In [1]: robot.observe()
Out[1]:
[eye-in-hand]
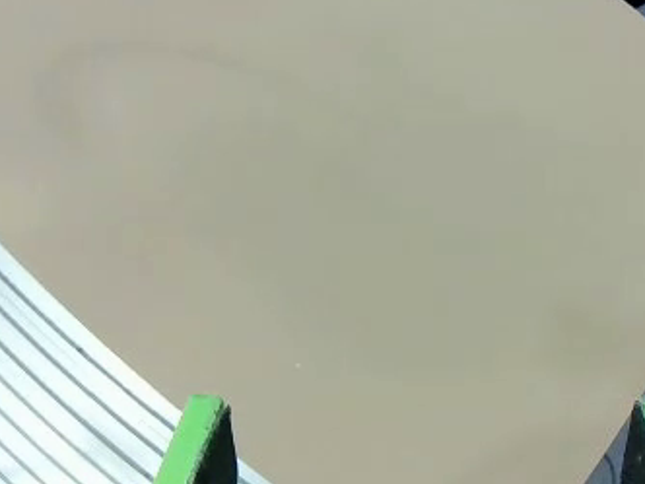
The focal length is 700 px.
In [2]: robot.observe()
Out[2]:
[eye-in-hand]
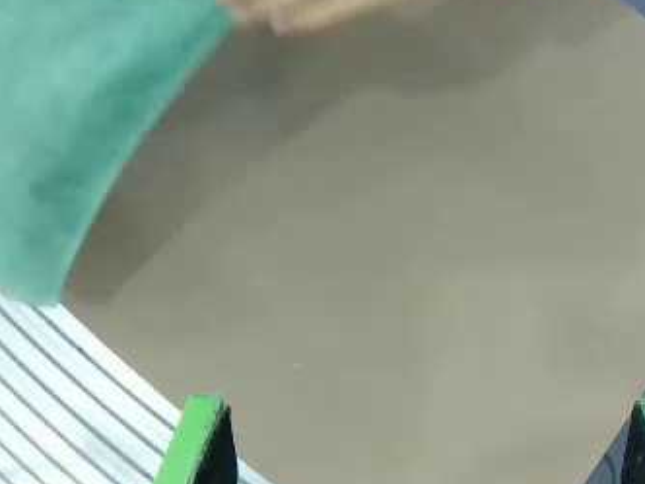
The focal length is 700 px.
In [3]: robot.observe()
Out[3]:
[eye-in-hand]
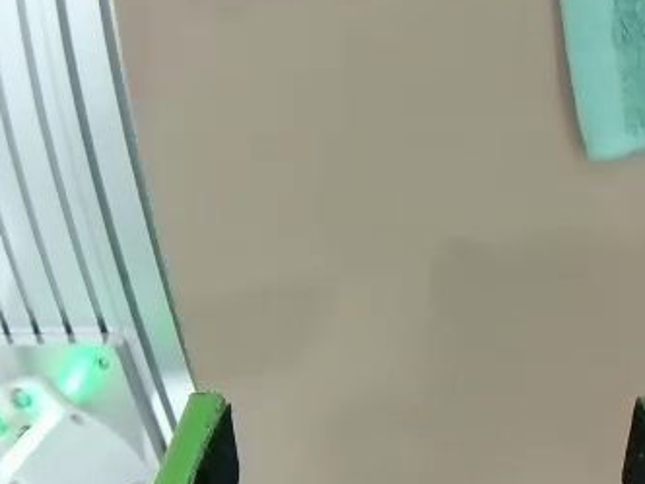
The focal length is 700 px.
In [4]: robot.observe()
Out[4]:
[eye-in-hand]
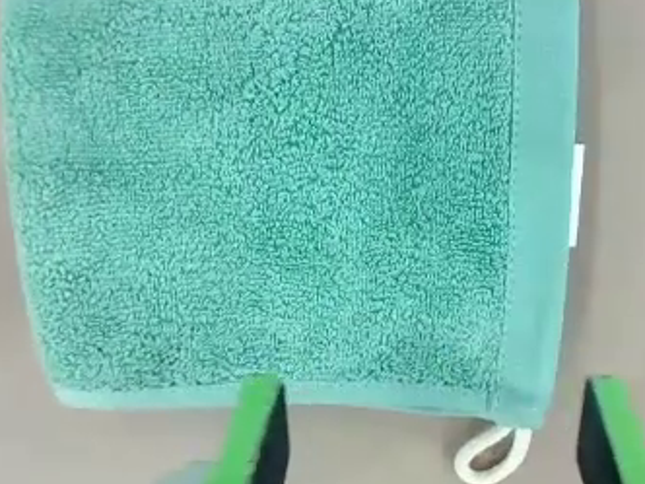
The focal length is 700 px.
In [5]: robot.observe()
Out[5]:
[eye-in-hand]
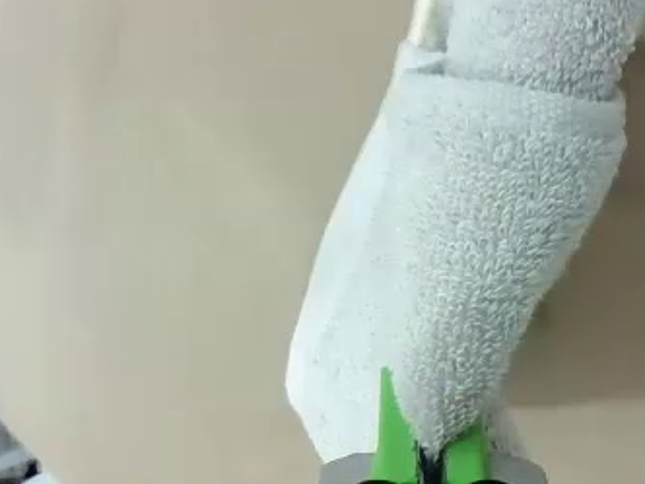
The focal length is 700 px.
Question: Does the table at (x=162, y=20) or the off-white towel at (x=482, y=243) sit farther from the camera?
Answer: The table.

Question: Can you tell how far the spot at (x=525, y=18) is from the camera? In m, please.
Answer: 0.104 metres.

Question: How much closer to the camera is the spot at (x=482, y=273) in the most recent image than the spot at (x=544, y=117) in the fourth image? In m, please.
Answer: 0.070 metres.

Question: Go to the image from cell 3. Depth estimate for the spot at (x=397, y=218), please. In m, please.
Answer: 0.255 metres.

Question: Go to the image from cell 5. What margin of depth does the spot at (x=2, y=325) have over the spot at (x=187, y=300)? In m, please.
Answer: 0.208 metres.

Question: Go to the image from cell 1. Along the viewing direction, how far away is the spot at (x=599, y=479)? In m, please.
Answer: 1.466 metres.

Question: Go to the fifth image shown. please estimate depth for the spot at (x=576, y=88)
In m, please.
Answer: 0.103 metres.

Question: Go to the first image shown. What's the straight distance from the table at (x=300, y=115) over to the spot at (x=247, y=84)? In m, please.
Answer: 0.059 metres.

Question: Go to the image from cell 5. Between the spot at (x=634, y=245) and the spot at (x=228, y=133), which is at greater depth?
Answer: The spot at (x=228, y=133).

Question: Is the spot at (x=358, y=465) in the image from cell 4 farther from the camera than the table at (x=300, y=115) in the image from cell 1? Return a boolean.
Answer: False

